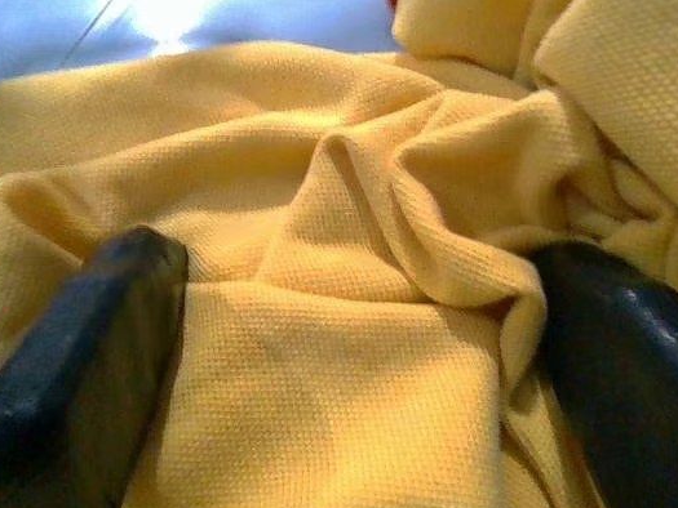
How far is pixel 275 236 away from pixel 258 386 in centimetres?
2.7

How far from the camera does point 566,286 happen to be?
80mm

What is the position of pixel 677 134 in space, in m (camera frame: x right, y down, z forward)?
(0.043, -0.015, 0.069)

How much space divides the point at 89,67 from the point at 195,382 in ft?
0.23

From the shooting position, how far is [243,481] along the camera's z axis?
0.08 meters

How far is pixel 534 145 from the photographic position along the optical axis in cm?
8.1

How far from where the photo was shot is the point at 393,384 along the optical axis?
0.08 metres

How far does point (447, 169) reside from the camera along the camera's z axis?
0.09m

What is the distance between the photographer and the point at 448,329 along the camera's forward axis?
8.3cm

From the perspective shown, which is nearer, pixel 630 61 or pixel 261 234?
pixel 630 61

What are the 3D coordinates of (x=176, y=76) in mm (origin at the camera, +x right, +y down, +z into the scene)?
(-34, -37, 107)

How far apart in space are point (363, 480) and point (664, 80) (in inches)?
2.50

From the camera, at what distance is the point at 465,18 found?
99 mm

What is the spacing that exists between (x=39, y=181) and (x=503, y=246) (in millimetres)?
79

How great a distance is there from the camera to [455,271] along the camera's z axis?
0.08m

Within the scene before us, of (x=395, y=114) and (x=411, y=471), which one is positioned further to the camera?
(x=395, y=114)

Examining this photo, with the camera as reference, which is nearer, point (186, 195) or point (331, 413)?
point (331, 413)

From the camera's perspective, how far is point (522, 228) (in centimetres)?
8.8

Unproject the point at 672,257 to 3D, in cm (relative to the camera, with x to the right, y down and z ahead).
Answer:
(4.9, 0.0, 7.9)

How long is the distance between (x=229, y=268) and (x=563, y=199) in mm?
57
